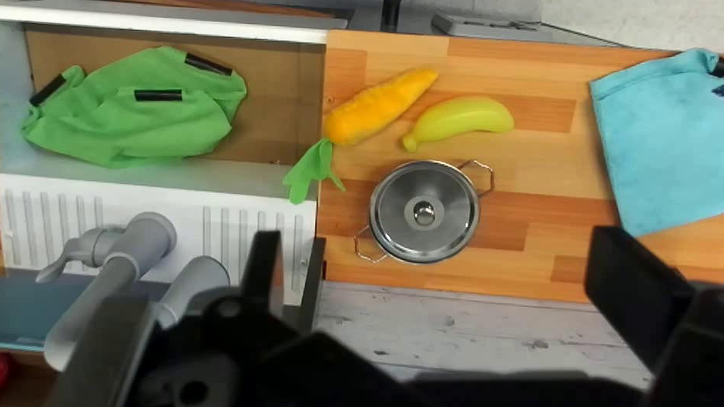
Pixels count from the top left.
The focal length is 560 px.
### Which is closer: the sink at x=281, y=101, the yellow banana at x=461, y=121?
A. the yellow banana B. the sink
A

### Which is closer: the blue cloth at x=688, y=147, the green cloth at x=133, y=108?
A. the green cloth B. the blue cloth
B

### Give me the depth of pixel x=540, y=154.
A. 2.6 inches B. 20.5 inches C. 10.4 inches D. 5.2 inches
B

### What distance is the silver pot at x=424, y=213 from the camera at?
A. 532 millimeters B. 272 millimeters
A

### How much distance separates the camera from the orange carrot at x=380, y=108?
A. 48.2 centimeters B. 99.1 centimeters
A

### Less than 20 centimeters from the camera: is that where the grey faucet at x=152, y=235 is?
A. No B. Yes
A

